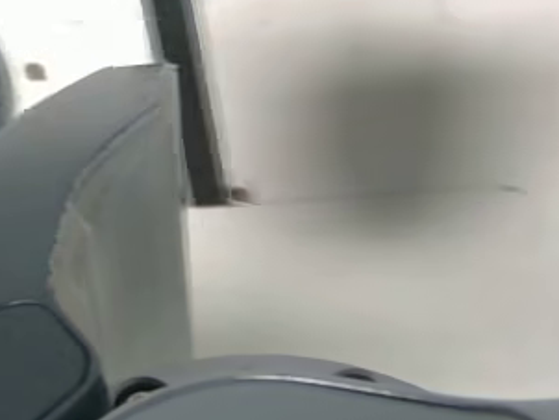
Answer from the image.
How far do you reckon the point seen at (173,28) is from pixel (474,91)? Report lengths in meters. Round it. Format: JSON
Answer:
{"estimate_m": 0.12}
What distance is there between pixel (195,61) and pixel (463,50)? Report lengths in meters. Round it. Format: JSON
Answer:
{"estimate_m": 0.10}
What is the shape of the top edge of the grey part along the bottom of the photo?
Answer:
Gently curved
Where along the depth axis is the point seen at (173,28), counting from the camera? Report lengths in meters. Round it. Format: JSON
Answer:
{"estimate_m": 0.28}
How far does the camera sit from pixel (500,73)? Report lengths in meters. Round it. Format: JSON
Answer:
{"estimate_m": 0.29}
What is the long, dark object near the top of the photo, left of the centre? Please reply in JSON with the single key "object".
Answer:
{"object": "dark strip"}
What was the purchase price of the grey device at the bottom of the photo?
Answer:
The photo does not reveal the purchase price of the grey device.
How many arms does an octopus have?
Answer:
Eight arms
